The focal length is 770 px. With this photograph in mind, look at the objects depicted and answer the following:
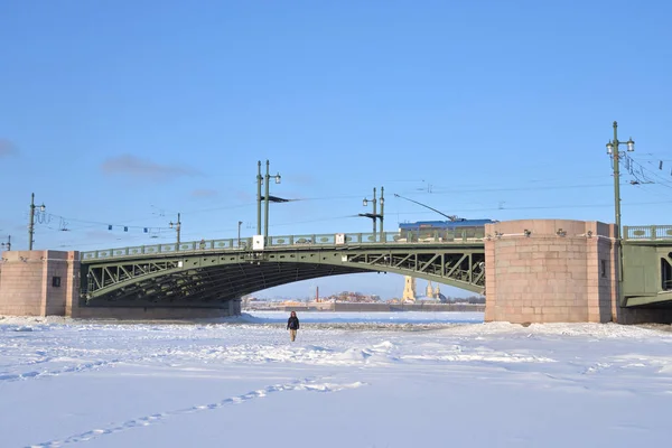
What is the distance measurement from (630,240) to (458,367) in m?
30.2

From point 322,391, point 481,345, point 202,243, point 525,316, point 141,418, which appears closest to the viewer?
point 141,418

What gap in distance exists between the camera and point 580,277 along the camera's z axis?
4366cm

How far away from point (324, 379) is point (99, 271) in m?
60.2

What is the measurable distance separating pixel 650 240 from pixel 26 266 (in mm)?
52342

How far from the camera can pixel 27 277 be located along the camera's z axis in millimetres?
69000

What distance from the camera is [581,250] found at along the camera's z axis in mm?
43875

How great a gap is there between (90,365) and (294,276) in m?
52.7

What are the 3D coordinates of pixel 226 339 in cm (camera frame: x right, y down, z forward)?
(-498, 529, 3497)

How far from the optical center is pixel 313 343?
31.8 m

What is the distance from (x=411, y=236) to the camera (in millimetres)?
52812

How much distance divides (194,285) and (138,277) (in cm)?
798

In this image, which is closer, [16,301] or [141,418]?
[141,418]

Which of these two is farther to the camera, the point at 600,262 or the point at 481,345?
the point at 600,262

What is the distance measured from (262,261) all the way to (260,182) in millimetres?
6215

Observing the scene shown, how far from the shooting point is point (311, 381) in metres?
16.0

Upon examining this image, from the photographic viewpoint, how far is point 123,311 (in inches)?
2906

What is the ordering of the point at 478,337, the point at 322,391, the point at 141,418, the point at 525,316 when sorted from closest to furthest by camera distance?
the point at 141,418 → the point at 322,391 → the point at 478,337 → the point at 525,316

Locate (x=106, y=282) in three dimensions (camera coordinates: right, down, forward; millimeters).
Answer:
(-20893, 5364, 69938)

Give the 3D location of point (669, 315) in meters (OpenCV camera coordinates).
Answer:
(21.87, 5.99, 50.31)

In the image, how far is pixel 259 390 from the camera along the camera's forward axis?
14.5 m

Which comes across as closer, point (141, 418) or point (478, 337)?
point (141, 418)

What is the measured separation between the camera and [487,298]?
45.2m
